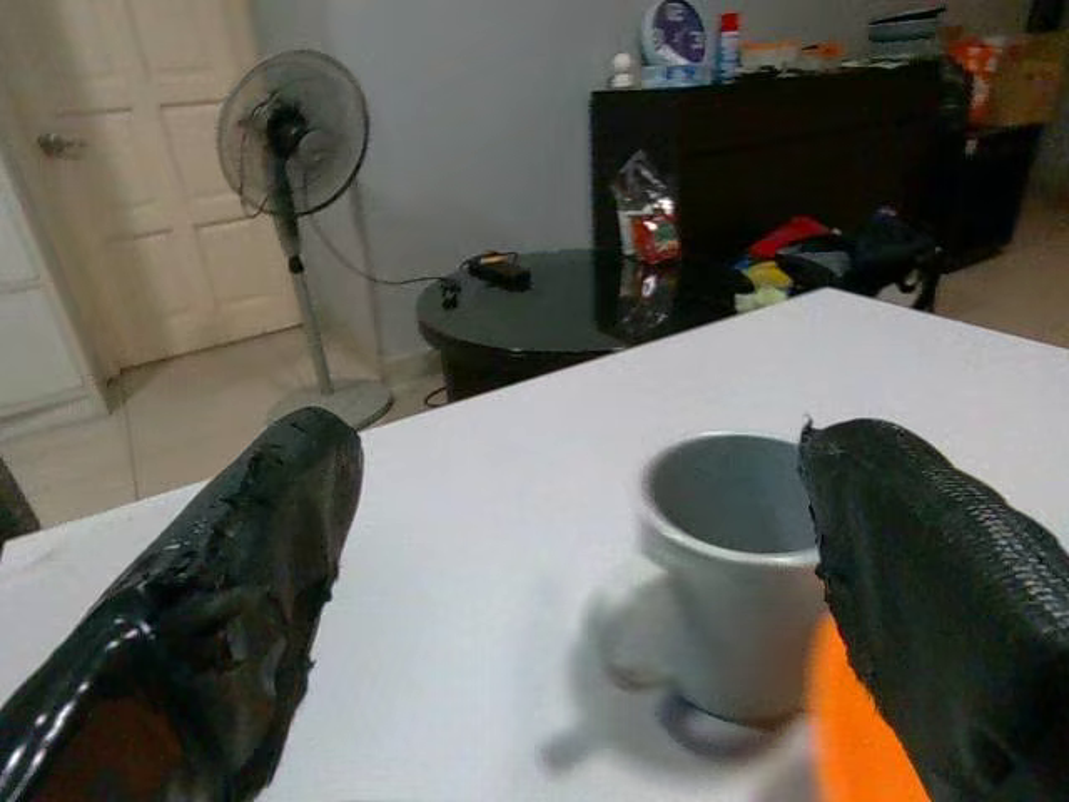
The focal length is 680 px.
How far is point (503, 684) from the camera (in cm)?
28.9
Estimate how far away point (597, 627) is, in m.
0.310
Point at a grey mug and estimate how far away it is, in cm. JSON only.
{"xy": [725, 578], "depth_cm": 23.4}
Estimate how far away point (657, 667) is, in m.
0.289
